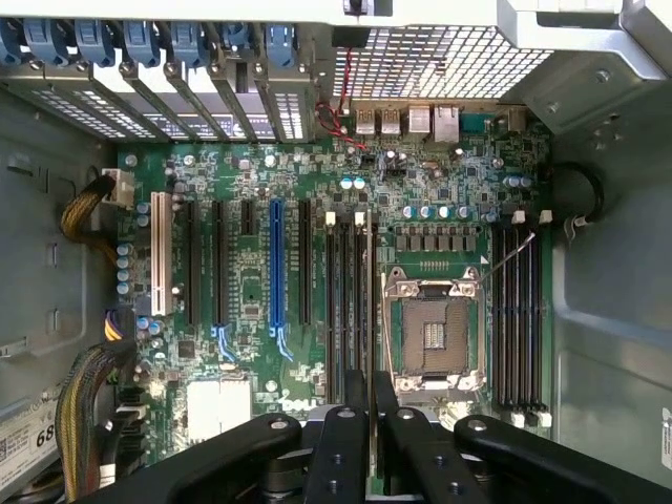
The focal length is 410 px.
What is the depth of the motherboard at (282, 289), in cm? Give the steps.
Real size ≈ 31.9 cm
Edge pixels: (120, 302), (549, 270)
Size in pixels = √((549 − 120)² + (302 − 270)²) = 430 px
Distance = focal length × real size / size in pixels = 410 × 31.9 / 430 = 30.4 cm
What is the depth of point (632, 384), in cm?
23.5
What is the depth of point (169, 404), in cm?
29.9
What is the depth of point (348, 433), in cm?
9.7
